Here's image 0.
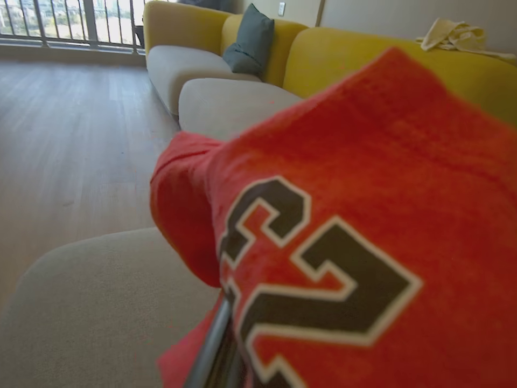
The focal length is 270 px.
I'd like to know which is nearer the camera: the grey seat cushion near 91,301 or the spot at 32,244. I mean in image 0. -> The grey seat cushion near 91,301
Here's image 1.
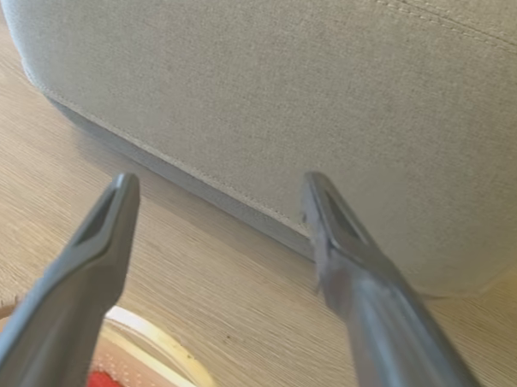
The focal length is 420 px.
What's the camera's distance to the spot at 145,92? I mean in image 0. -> Approx. 2.03 m
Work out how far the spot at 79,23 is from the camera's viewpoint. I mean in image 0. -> Approx. 2.51 m
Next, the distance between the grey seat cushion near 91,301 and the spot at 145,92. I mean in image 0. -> Approx. 2.07 m
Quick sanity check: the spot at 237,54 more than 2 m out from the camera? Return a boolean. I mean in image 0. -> False
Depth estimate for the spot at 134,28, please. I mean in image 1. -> Approx. 0.32 m
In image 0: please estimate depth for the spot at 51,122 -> Approx. 1.42 m
